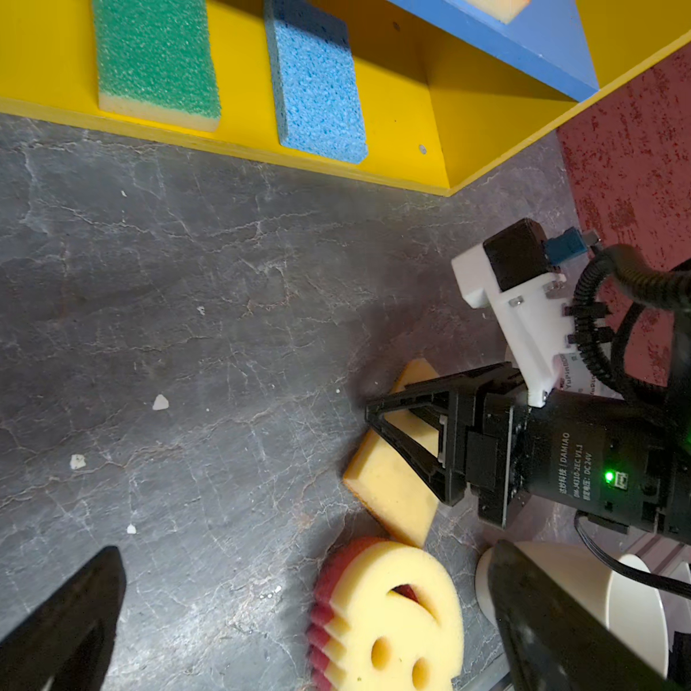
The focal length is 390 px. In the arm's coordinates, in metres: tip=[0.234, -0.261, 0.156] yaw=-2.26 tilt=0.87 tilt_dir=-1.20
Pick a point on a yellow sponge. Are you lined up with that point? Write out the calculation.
Yellow sponge: at (378, 478)
Where the gripper would land, going straight down: (167, 505)
Gap right in the image ≈ 0.137 m
Gap up in the image ≈ 0.010 m
Image right, in the arm's axes = (cos(yaw), sin(yaw)) = (cos(-2.26), sin(-2.26)) = (-0.636, -0.772)
Image up, in the arm's axes = (-sin(yaw), cos(yaw)) = (0.772, -0.636)
Move = gap right · image right + gap up · image up = 0.137 · (-0.636, -0.772) + 0.010 · (0.772, -0.636) = (-0.079, -0.112) m
Target = tip + move = (0.234, -0.261) + (-0.079, -0.112) = (0.155, -0.373) m
Length of the move = √((-0.079)² + (-0.112)²) = 0.137 m
Lined up (within 0.02 m)? 0.137 ≥ 0.02, so no
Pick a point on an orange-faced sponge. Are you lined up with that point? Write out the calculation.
Orange-faced sponge: at (386, 634)
Where the gripper would land, going straight down: (167, 505)
Gap right in the image ≈ 0.125 m
Gap up in the image ≈ -0.072 m
Image right, in the arm's axes = (cos(yaw), sin(yaw)) = (cos(-2.26), sin(-2.26)) = (-0.636, -0.772)
Image up, in the arm's axes = (-sin(yaw), cos(yaw)) = (0.772, -0.636)
Move = gap right · image right + gap up · image up = 0.125 · (-0.636, -0.772) + (-0.072) · (0.772, -0.636) = (-0.135, -0.051) m
Target = tip + move = (0.234, -0.261) + (-0.135, -0.051) = (0.099, -0.312) m
Length of the move = √((-0.135)² + (-0.051)²) = 0.144 m
Lined up (within 0.02 m)? 0.144 ≥ 0.02, so no
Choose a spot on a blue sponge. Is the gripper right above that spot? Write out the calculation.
Blue sponge: at (320, 123)
Where the gripper would land, going straight down: (167, 505)
Gap right in the image ≈ 0.083 m
Gap up in the image ≈ 0.254 m
Image right, in the arm's axes = (cos(yaw), sin(yaw)) = (cos(-2.26), sin(-2.26)) = (-0.636, -0.772)
Image up, in the arm's axes = (-sin(yaw), cos(yaw)) = (0.772, -0.636)
Move = gap right · image right + gap up · image up = 0.083 · (-0.636, -0.772) + 0.254 · (0.772, -0.636) = (0.143, -0.226) m
Target = tip + move = (0.234, -0.261) + (0.143, -0.226) = (0.377, -0.487) m
Length of the move = √(0.143² + (-0.226)²) = 0.267 m
Lined up (within 0.02 m)? 0.267 ≥ 0.02, so no
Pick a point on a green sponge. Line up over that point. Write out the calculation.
Green sponge: at (155, 63)
Where the gripper would land, going straight down: (167, 505)
Gap right in the image ≈ -0.035 m
Gap up in the image ≈ 0.234 m
Image right, in the arm's axes = (cos(yaw), sin(yaw)) = (cos(-2.26), sin(-2.26)) = (-0.636, -0.772)
Image up, in the arm's axes = (-sin(yaw), cos(yaw)) = (0.772, -0.636)
Move = gap right · image right + gap up · image up = -0.035 · (-0.636, -0.772) + 0.234 · (0.772, -0.636) = (0.203, -0.122) m
Target = tip + move = (0.234, -0.261) + (0.203, -0.122) = (0.437, -0.383) m
Length of the move = √(0.203² + (-0.122)²) = 0.237 m
Lined up already (within 0.02 m)? 0.237 ≥ 0.02, so no
